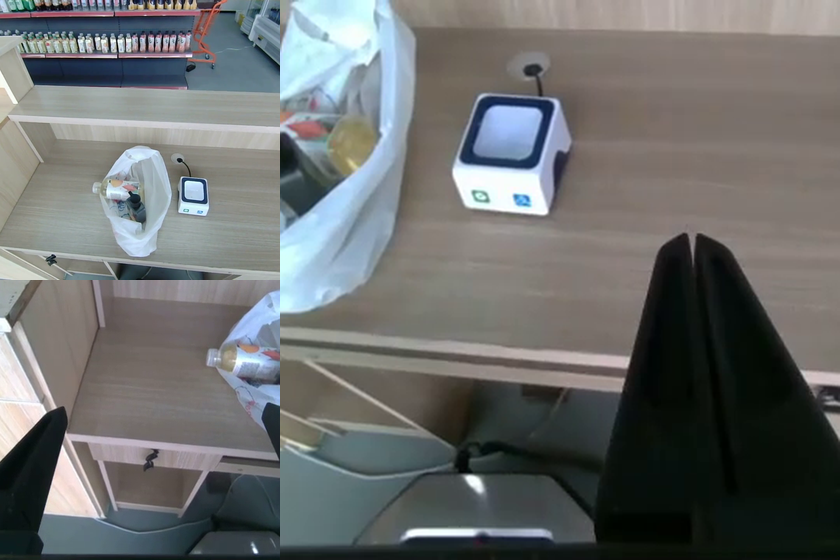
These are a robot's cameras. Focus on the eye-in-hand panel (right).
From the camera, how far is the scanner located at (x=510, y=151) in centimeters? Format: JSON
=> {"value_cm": 53.1}
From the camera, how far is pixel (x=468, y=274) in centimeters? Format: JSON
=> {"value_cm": 53.4}
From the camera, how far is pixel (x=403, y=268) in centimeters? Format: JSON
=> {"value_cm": 55.3}
